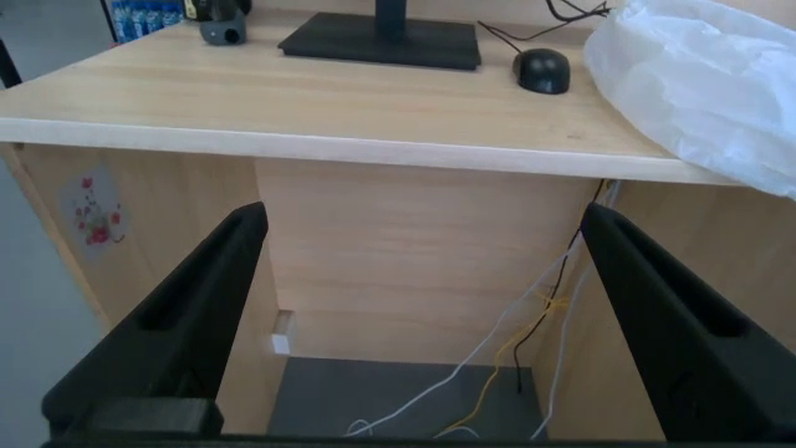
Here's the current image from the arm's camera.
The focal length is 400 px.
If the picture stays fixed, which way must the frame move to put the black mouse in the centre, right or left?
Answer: Right
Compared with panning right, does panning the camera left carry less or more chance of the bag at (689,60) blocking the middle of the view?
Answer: Less
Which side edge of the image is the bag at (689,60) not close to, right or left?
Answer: Left
